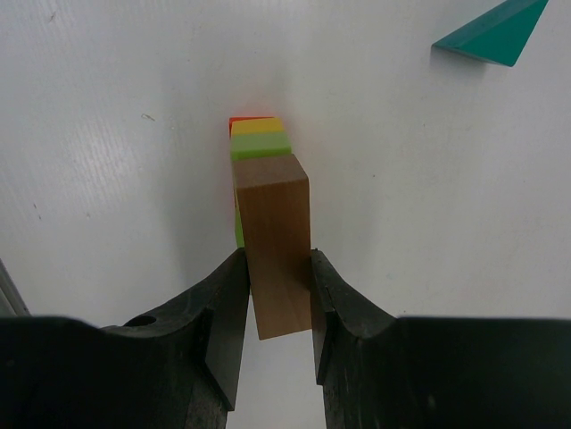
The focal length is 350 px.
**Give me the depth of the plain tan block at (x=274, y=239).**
12.9 cm.

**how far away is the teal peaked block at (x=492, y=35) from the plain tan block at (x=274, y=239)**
14.3 cm.

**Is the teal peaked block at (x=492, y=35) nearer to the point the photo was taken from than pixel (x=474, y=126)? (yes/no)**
Yes.

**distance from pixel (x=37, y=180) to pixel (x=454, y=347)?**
22.9 cm.

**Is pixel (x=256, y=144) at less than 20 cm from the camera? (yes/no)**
Yes.

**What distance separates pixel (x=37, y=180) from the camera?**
19.5 cm.

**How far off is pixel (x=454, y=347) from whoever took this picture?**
3.3 cm.

